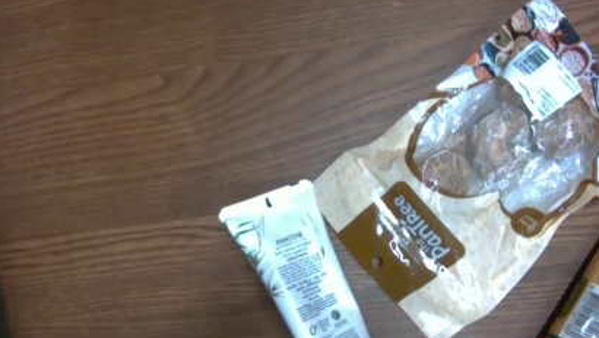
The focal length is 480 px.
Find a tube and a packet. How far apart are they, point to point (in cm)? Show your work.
Tube: at (275, 224), depth ≈ 34.5 cm
Packet: at (447, 201), depth ≈ 33.5 cm
Offset in the image plane ≈ 12.3 cm
Depth offset = 34.5 − 33.5 = 1.0 cm
Total distance = √(offset in the image plane² + depth offset²) = √(12.3² + 1.0²) = 12.3 cm
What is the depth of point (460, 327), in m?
0.350
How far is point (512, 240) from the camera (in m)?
0.339
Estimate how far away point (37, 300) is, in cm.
38.6
